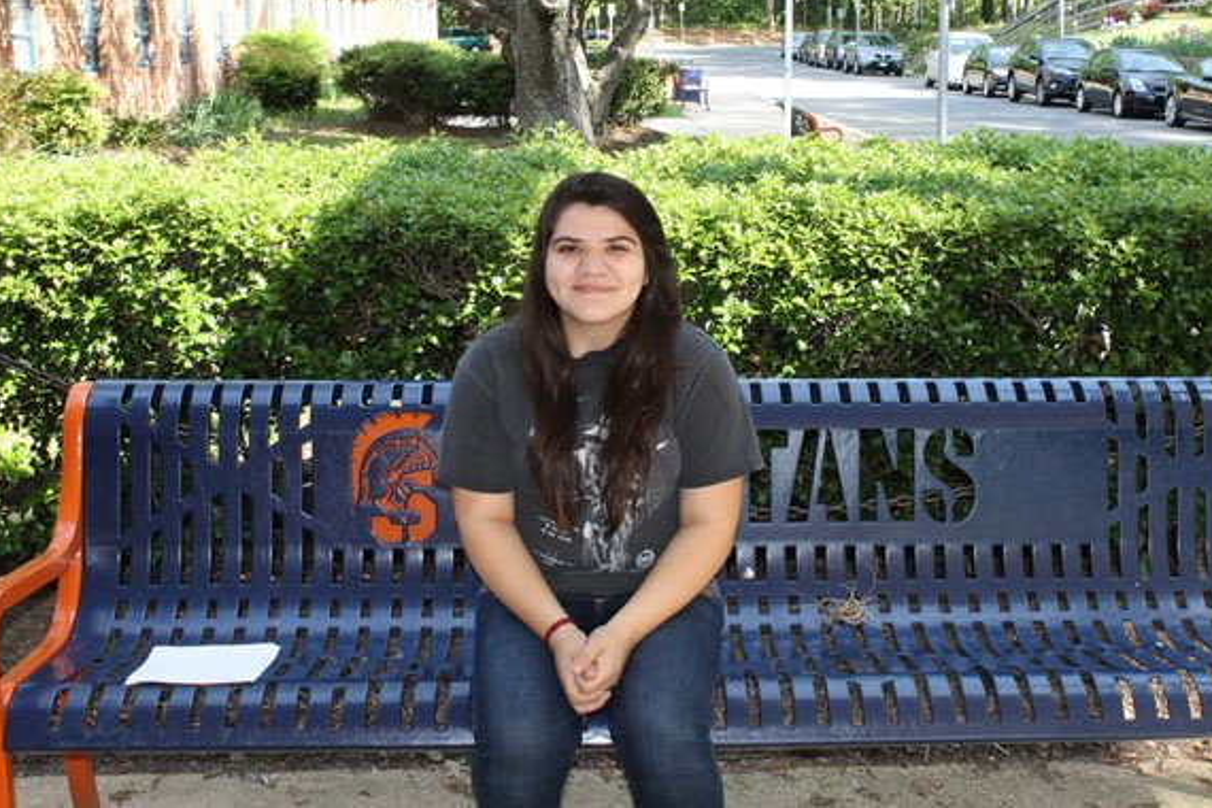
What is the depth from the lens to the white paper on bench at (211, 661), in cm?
353.3
